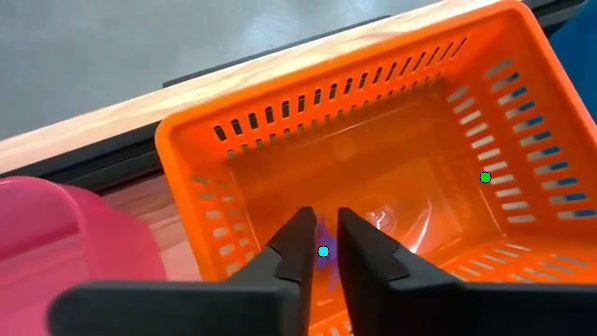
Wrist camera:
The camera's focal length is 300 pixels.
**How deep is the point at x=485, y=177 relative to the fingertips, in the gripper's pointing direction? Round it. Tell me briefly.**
About 5 centimetres, forward only.

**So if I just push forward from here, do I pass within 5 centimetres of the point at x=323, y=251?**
yes

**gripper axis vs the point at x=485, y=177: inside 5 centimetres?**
no

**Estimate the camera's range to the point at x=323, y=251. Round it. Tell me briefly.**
Looks like 15 centimetres.

